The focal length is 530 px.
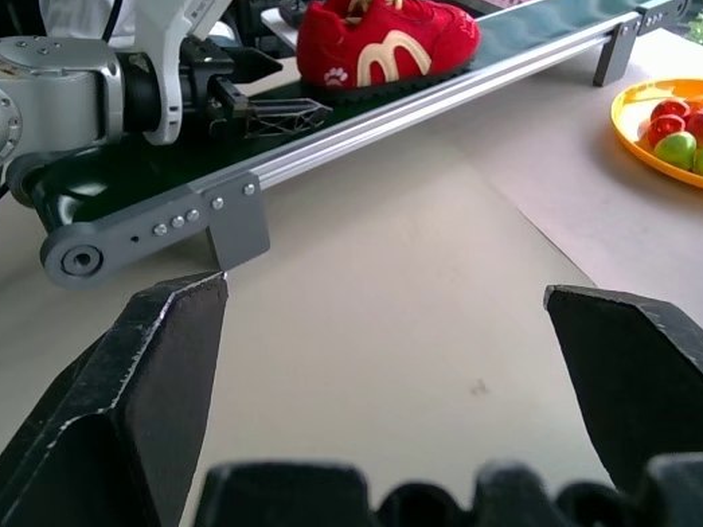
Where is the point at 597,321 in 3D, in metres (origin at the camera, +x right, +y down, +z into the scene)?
(0.040, 0.010, 0.086)

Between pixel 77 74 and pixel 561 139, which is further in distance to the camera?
pixel 561 139

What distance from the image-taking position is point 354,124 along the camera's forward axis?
38.3 cm

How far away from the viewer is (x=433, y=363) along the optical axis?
31.1cm

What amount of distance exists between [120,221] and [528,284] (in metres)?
0.259

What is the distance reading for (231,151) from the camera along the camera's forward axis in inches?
13.50

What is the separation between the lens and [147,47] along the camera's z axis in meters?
0.306

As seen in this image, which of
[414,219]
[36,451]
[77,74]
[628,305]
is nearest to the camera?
[36,451]

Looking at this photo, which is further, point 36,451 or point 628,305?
point 628,305

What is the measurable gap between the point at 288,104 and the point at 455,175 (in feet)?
0.509

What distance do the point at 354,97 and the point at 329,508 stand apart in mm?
381

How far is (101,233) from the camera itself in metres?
0.286

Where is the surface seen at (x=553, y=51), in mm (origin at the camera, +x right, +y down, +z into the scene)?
(183, -192, 479)

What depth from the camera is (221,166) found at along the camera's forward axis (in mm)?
332

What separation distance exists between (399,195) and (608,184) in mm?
175

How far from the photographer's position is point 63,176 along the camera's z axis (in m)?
0.319

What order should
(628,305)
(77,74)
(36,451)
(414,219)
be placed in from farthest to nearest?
(414,219) → (77,74) → (628,305) → (36,451)

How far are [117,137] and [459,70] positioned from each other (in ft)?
0.878

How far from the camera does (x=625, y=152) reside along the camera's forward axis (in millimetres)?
471

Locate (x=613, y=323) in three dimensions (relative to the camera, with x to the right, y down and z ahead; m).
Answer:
(0.040, 0.009, 0.081)

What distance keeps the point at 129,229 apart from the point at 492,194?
27.3cm

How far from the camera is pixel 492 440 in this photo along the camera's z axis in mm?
271

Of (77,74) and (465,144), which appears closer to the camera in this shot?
(77,74)
